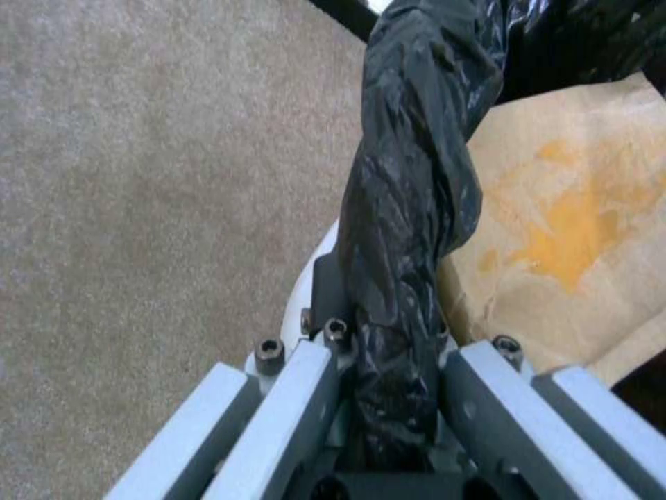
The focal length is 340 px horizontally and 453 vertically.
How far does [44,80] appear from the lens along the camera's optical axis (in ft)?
1.106

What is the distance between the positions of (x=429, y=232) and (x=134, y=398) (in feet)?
1.121

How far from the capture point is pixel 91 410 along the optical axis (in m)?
0.308

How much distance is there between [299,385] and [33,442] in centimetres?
33.5

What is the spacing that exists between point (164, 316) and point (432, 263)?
13.30 inches

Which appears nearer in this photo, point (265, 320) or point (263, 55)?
point (265, 320)

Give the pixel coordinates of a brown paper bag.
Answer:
[576, 229]

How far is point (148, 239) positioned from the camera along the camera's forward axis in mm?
360

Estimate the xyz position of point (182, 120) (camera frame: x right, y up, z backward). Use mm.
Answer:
(-179, 115, -405)

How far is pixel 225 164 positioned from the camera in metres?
0.424

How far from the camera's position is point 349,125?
21.81 inches

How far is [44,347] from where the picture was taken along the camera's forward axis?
0.298m

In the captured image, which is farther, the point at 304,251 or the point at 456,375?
the point at 304,251

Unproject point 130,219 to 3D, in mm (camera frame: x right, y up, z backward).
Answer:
(-212, 22, -355)

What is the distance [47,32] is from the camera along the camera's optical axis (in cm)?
34.7

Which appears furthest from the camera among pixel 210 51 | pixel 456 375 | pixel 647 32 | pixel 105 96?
pixel 210 51

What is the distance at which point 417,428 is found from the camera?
8.4 cm

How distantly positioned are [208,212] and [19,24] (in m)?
0.222
